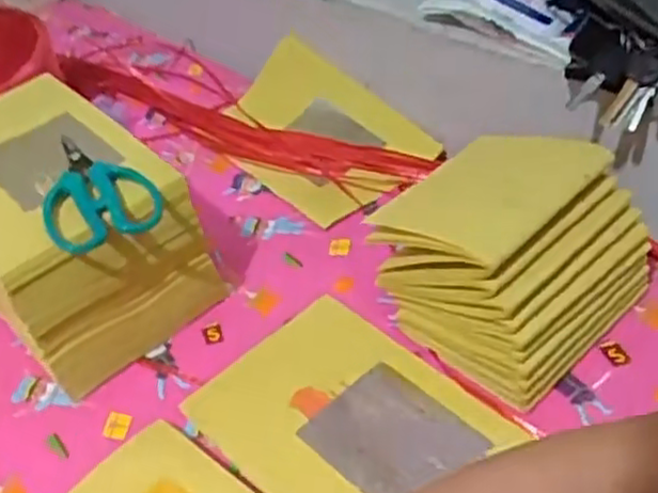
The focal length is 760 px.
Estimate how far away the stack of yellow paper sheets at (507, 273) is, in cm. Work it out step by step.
Opposite edges: (416, 342), (609, 150)
Real span ~ 20.8 cm
Span in pixels = sqrt((609 - 416)**2 + (342 - 150)**2) = 272 px
Depth = focal length * real span / span in pixels = 760 * 20.8 / 272 = 58.1 cm
